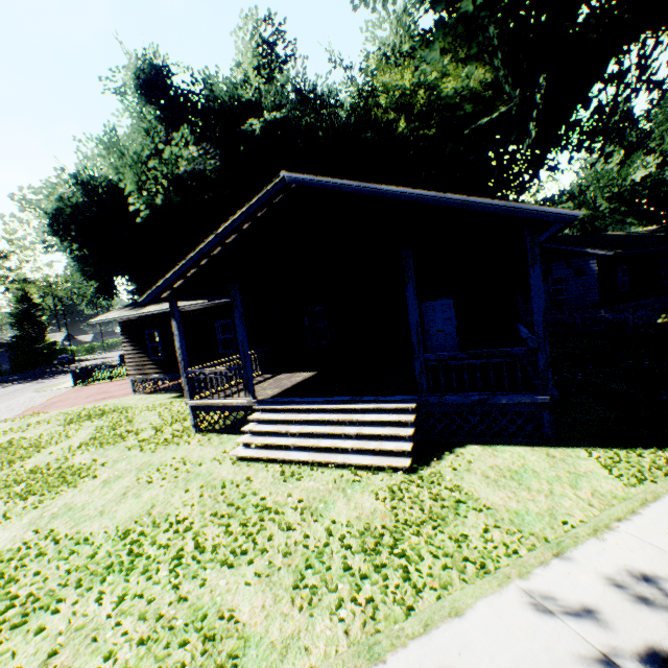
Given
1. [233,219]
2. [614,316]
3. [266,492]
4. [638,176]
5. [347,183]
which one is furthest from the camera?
[638,176]

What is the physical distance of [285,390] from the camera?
1078cm

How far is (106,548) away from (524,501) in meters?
6.82

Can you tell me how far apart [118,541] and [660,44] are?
3371 cm

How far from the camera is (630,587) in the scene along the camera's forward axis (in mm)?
3516

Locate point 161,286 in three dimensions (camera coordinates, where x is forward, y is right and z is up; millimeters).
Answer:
(9969, -5156, 1417)

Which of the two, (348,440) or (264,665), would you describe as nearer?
(264,665)

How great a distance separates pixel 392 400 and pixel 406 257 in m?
3.36

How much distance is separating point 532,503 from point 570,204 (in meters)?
65.5

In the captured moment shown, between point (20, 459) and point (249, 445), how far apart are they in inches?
312

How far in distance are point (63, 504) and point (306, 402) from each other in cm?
572

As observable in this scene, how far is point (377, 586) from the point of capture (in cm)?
407

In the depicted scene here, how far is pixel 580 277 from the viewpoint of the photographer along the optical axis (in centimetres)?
2200

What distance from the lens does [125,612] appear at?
13.7ft

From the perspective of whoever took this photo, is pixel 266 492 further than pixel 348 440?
No

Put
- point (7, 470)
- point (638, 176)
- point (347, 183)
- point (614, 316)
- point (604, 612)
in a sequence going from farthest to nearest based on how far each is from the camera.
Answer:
point (638, 176)
point (614, 316)
point (7, 470)
point (347, 183)
point (604, 612)

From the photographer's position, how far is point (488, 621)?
336 cm

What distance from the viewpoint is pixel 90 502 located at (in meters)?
7.18

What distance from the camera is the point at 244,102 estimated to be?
68.1 feet

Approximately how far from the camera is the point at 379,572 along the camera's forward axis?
4.25 meters

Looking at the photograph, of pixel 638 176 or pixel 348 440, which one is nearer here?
pixel 348 440

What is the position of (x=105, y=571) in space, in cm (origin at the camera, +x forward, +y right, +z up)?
(493, -337, -351)

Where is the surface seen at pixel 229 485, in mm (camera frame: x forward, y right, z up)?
(7070, -2221, -3215)
